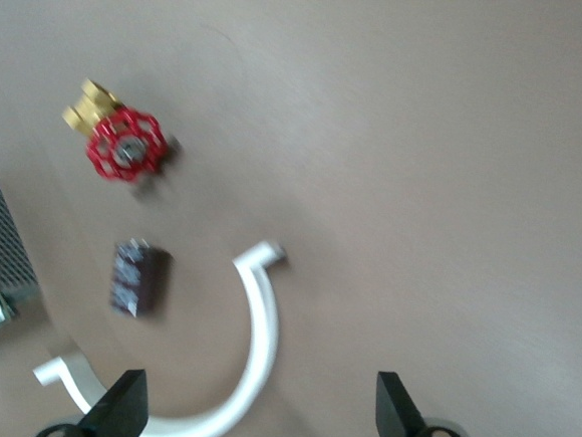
How far apart are the fingertips and the white curved bracket near x=164, y=434? Report lengths in millimetres. 133
